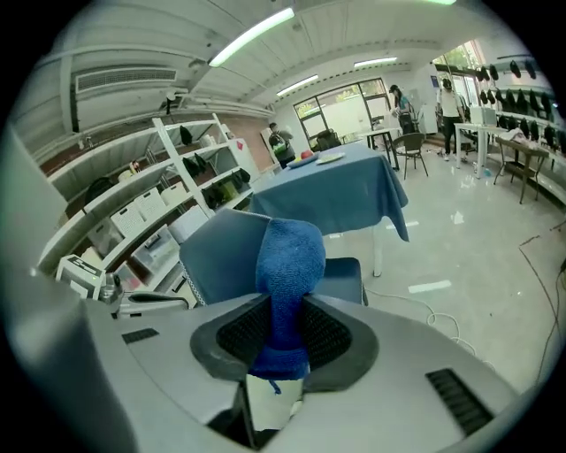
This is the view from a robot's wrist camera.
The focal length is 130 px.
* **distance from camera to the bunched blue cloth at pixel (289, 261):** 0.108 meters
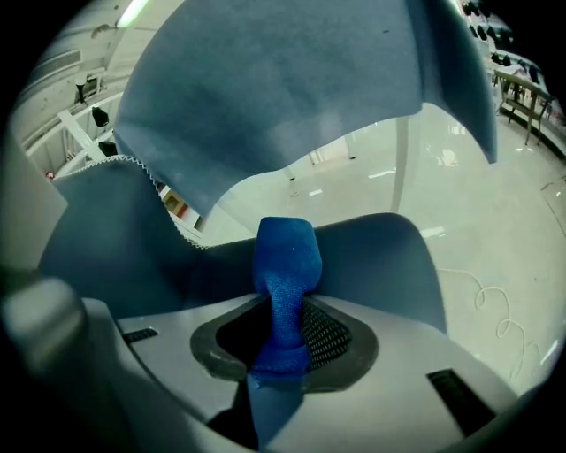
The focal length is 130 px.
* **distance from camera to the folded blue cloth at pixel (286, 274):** 0.104 meters
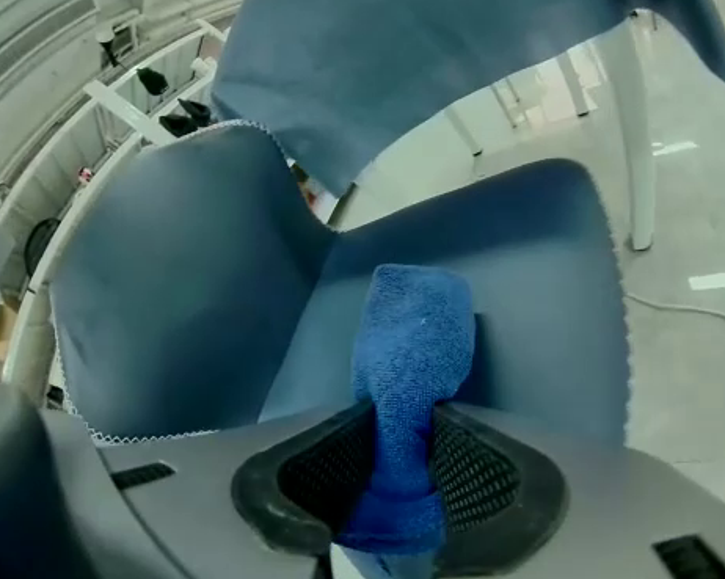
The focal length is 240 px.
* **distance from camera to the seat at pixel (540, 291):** 0.123 meters
